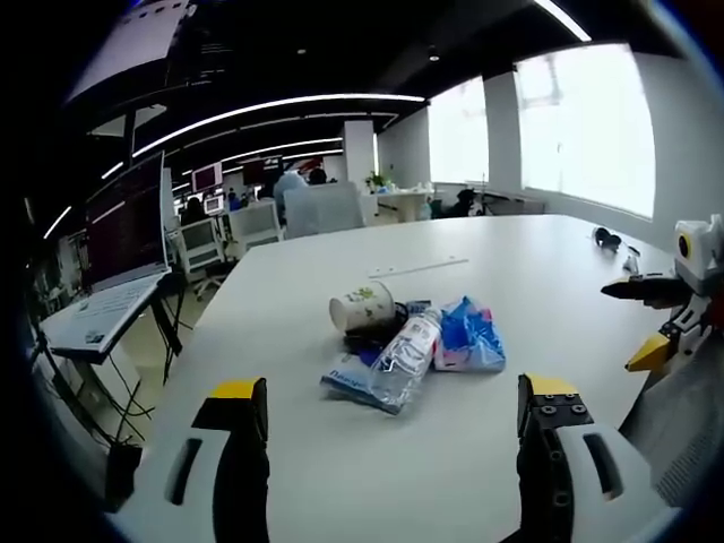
the blue packet at (x=466, y=337) z distance from camera: 30.0 cm
estimated 3D distance, the blue packet at (x=466, y=337) to the thin white strip at (x=415, y=267): 35.6 cm
closer to viewer the point at (x=213, y=199) vs the point at (x=541, y=272): the point at (x=541, y=272)
the paper cup at (x=362, y=306) z-depth: 33.8 cm
